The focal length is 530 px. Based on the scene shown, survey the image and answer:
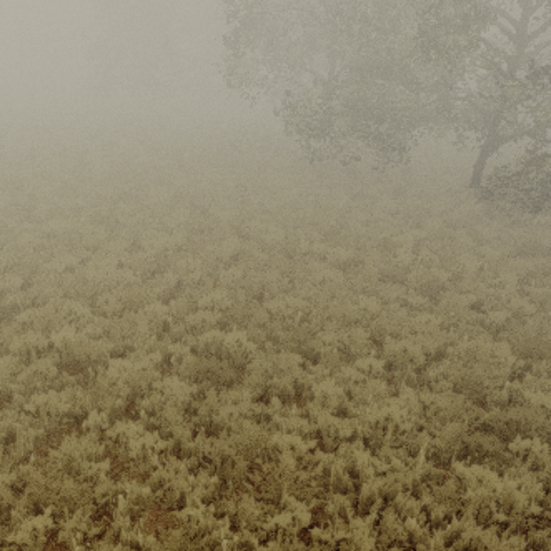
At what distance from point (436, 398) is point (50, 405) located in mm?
5567

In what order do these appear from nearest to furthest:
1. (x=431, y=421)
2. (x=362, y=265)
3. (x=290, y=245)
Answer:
1. (x=431, y=421)
2. (x=362, y=265)
3. (x=290, y=245)

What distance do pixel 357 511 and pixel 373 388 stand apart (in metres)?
2.15

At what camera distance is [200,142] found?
31293 mm

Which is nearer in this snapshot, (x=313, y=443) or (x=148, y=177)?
(x=313, y=443)

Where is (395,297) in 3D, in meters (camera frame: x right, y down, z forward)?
(2.54, 0.50, 12.11)

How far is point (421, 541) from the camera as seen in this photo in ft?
19.7

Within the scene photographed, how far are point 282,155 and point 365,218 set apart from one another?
11.6 meters

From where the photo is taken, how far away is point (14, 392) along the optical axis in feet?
24.3

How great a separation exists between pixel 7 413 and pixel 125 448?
67.9 inches

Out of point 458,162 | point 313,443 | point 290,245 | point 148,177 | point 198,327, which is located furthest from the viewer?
point 458,162

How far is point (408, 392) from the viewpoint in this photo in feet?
28.7

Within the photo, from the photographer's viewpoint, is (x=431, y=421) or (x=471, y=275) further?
(x=471, y=275)

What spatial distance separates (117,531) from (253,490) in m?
1.76

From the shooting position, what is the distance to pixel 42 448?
6708 millimetres

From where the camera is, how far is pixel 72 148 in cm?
2603

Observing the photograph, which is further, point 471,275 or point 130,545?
point 471,275

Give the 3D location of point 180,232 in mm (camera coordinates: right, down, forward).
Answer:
(-2783, -1225, 15101)

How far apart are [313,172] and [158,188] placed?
837 centimetres

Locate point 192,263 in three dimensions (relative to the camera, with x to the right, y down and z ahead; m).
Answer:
(-2.00, -0.26, 12.36)

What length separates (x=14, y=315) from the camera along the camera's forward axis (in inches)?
391

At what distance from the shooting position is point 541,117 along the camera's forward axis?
713 inches
